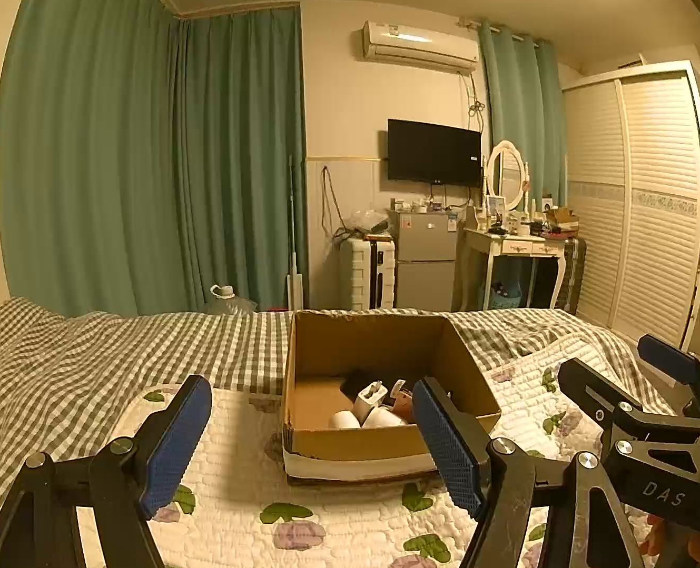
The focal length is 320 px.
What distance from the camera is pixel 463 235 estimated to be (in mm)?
2279

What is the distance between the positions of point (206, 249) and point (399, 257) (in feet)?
4.50

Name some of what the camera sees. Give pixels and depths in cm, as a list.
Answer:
- checked bedspread (59, 356): 39.0 cm
- open cardboard box (348, 442): 26.2 cm
- white charger plug (371, 394): 37.2 cm

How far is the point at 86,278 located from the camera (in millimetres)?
1011

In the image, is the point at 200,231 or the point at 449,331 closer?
the point at 449,331

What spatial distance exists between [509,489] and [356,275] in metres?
1.85

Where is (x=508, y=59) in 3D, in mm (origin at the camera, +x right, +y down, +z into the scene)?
(1391, -1862, 1982)

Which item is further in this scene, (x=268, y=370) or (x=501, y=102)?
(x=501, y=102)

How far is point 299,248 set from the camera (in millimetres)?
2294

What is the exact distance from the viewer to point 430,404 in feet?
0.34

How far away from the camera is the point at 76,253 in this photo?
36.87 inches

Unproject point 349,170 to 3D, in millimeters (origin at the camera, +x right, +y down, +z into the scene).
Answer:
(9, -787, 2164)

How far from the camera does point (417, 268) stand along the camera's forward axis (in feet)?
6.53

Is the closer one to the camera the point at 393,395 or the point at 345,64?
the point at 393,395

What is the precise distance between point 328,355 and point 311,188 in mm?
1905

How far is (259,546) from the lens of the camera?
0.22 m

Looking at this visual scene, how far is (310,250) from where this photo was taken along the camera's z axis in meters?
2.29

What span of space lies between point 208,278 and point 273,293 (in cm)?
50.3
